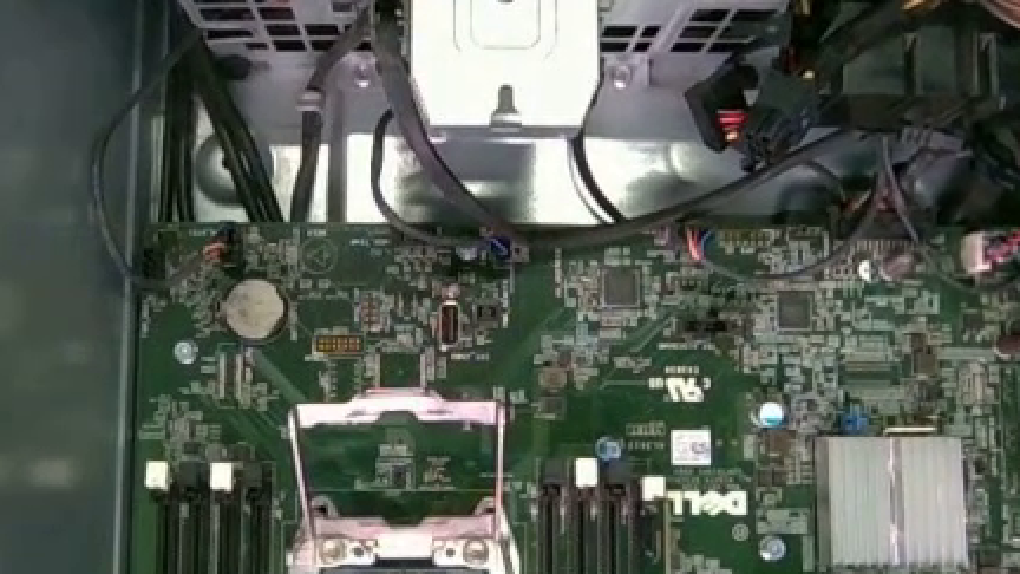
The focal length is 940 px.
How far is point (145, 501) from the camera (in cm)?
30.9
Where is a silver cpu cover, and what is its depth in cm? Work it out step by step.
Position in the image: (891, 509)
Opposite edges: (817, 505), (963, 500)
Apparent span = √((963 − 817)² + (505 − 500)²) = 146 px
Actual span ≈ 4.5 cm
Depth = focal length × actual span / apparent span = 940 × 4.5 / 146 = 29.0 cm
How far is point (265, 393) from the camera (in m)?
0.313
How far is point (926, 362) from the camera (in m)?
0.309
